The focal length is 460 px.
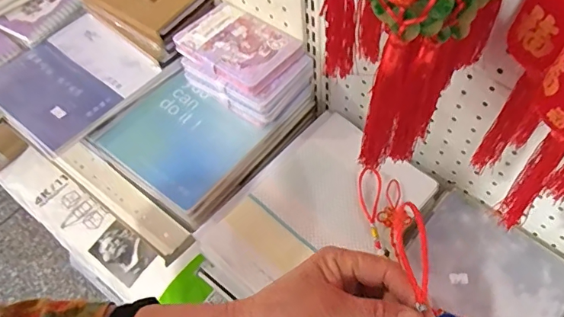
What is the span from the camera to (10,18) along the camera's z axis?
719 mm

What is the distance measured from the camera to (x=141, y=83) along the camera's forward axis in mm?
670

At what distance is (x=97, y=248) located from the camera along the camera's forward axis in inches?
32.16

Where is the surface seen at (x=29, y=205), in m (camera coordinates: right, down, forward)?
(-0.459, 0.086, 0.883)

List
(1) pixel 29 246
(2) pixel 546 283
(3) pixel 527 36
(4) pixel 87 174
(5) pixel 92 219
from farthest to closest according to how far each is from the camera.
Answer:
(1) pixel 29 246
(5) pixel 92 219
(4) pixel 87 174
(2) pixel 546 283
(3) pixel 527 36

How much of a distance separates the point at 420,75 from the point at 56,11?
633 millimetres

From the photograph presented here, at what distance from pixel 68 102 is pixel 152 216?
189 millimetres

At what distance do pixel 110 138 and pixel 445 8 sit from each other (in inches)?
20.35

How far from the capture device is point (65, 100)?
0.65 metres

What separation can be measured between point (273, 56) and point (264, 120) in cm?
8.1

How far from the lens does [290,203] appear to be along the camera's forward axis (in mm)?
590

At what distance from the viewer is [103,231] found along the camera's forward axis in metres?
0.83

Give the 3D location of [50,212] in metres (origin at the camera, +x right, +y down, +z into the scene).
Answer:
(-0.414, 0.097, 0.867)

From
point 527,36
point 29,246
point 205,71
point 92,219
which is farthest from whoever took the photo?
point 29,246

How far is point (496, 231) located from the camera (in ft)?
1.78

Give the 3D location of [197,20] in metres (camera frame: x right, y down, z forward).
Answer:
(-0.113, -0.187, 0.652)

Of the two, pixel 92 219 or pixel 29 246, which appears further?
pixel 29 246

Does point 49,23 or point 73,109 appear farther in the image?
point 49,23

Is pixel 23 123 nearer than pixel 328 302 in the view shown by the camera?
No

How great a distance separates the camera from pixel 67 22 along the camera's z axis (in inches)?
29.20

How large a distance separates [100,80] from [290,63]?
26.8cm

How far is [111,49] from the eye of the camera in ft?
2.35

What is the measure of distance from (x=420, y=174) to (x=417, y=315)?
316 millimetres
